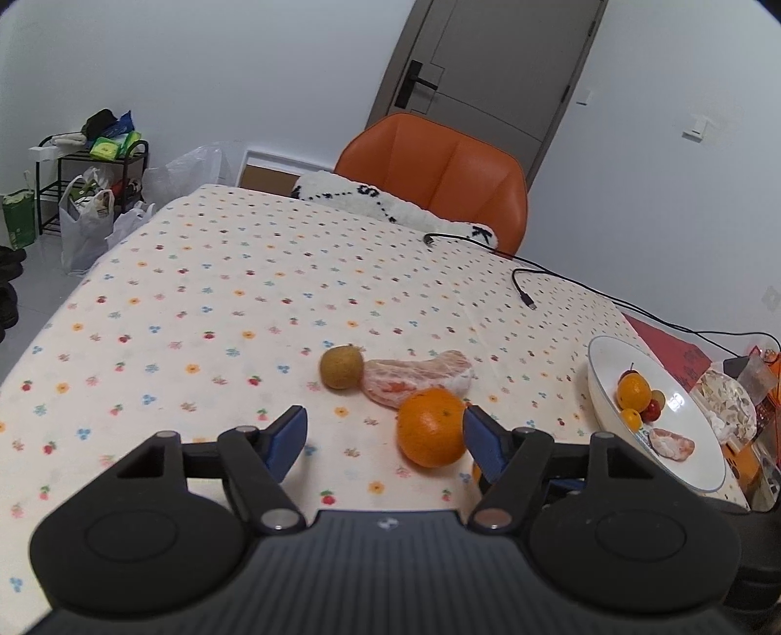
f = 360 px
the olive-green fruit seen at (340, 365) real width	25 millimetres
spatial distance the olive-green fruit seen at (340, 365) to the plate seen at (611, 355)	289 millimetres
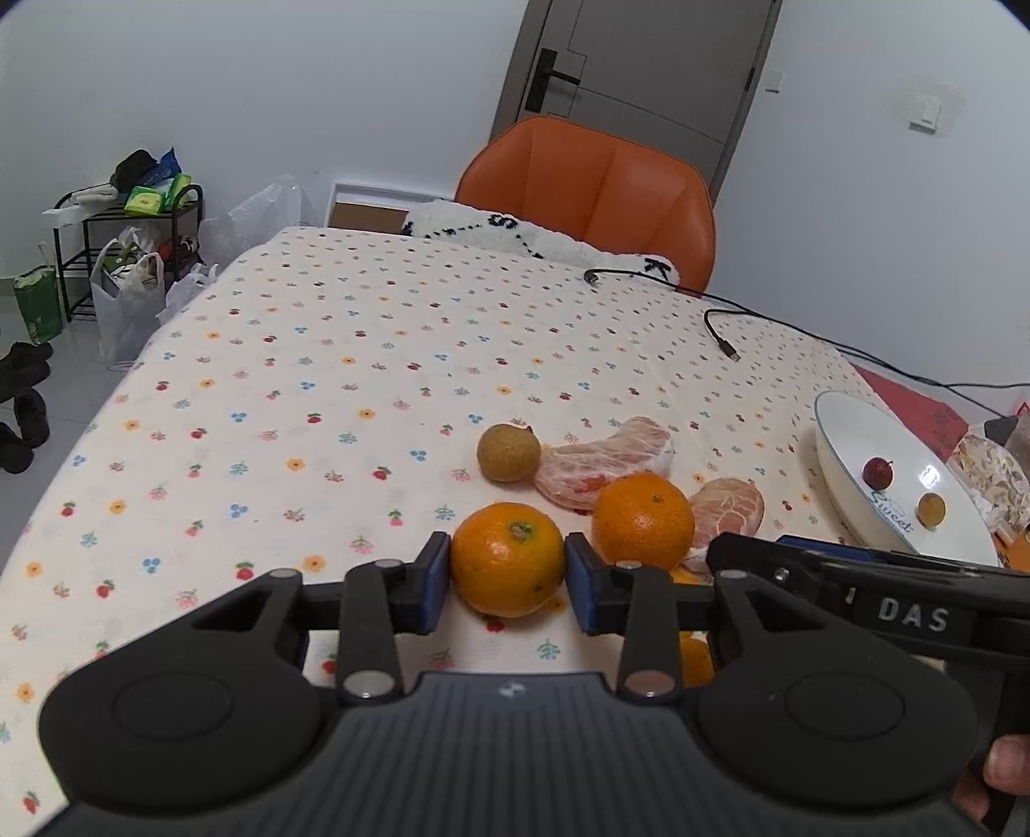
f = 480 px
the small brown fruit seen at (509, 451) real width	27 millimetres
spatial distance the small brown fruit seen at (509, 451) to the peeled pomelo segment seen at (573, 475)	29 millimetres
